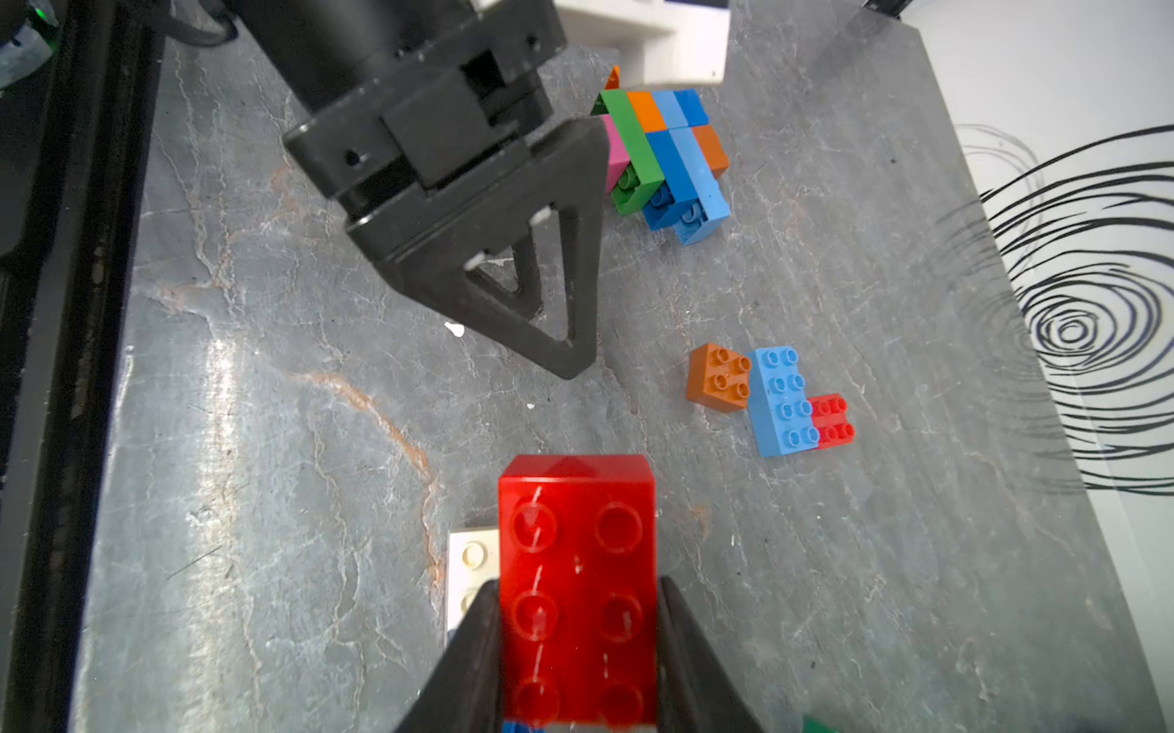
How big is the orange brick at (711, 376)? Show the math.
Real size ≈ 3.7 cm
Edge pixels: (689, 374), (748, 381)
Size in pixels = √((748 - 689)² + (381 - 374)²) = 59 px
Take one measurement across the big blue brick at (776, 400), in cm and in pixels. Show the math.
Real size ≈ 3.8 cm
Edge pixels: (748, 408), (804, 393)
Size in pixels = √((804 - 748)² + (408 - 393)²) = 58 px
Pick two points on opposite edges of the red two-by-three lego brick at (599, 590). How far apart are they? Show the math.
Real size ≈ 3.1 cm
Edge pixels: (500, 592), (656, 589)
Size in pixels = √((656 - 500)² + (592 - 589)²) = 156 px
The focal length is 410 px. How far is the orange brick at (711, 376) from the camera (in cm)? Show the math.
Depth = focal length × real size / size in pixels = 410 × 3.7 / 59 = 25.7 cm
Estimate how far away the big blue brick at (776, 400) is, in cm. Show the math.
Depth = focal length × real size / size in pixels = 410 × 3.8 / 58 = 26.9 cm
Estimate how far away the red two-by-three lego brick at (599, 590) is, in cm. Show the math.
Depth = focal length × real size / size in pixels = 410 × 3.1 / 156 = 8.1 cm
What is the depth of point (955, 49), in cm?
48.7
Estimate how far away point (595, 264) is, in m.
0.132
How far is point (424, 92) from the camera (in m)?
0.086
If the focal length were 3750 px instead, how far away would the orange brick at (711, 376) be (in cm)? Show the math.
Depth = focal length × real size / size in pixels = 3750 × 3.7 / 59 = 235.2 cm
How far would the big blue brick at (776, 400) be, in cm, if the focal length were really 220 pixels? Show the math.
Depth = focal length × real size / size in pixels = 220 × 3.8 / 58 = 14.4 cm
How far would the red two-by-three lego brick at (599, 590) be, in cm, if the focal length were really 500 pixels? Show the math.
Depth = focal length × real size / size in pixels = 500 × 3.1 / 156 = 9.9 cm
